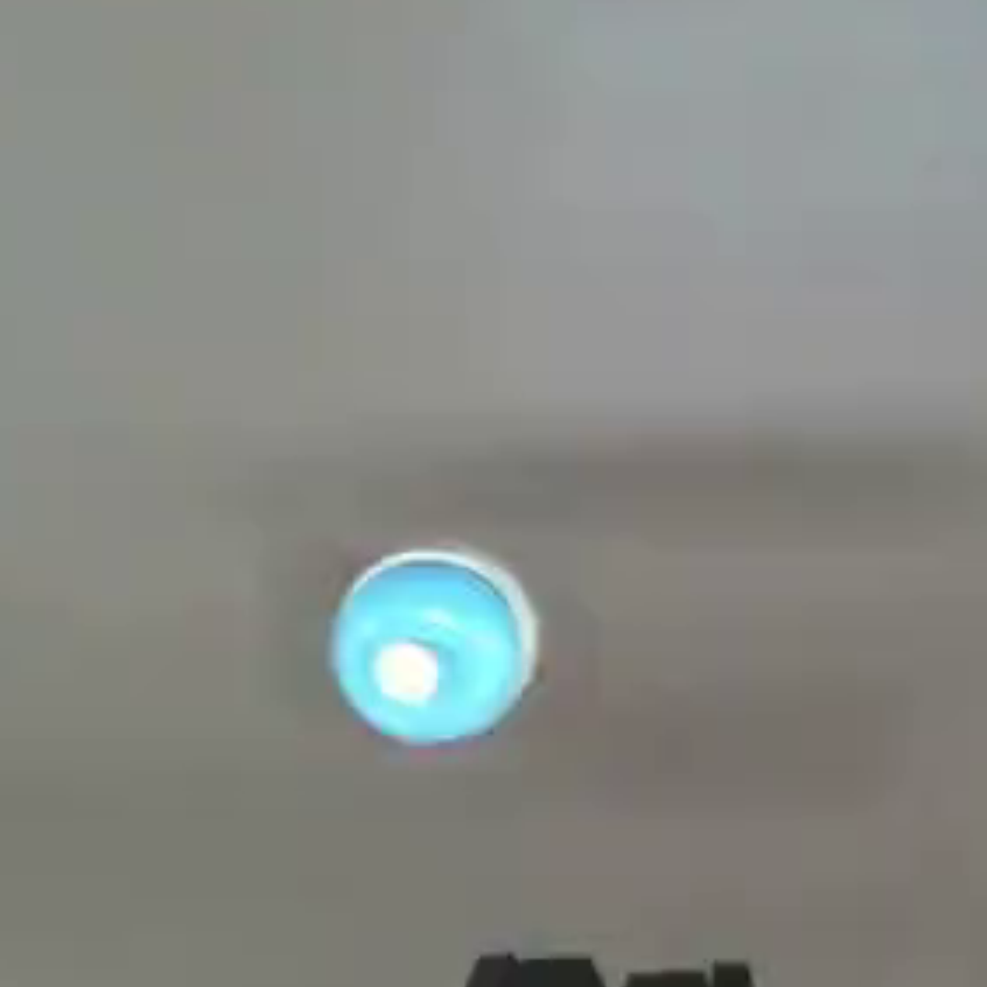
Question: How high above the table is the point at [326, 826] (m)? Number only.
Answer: 0.000

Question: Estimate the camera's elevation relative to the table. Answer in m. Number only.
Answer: 0.424

